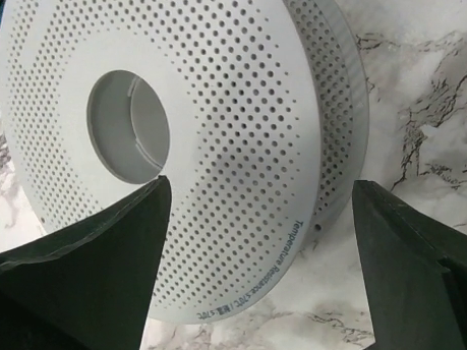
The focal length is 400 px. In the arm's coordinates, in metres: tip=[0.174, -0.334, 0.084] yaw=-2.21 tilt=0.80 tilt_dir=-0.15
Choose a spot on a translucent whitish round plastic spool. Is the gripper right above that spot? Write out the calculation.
Translucent whitish round plastic spool: pixel (152, 57)
Where the gripper would land: (273, 186)
Error right in the image ≈ -0.057 m
Error up in the image ≈ 0.050 m
Image right, in the arm's axes = (cos(yaw), sin(yaw)) = (cos(-2.21), sin(-2.21)) = (-0.597, -0.803)
Image up, in the arm's axes = (-sin(yaw), cos(yaw)) = (0.803, -0.597)
Move = error right · image right + error up · image up = -0.057 · (-0.597, -0.803) + 0.050 · (0.803, -0.597) = (0.074, 0.016) m
Target = tip + move = (0.174, -0.334) + (0.074, 0.016) = (0.248, -0.318) m
Length of the move = √(0.074² + 0.016²) = 0.076 m
Lined up (within 0.02 m)? 0.076 ≥ 0.02, so no
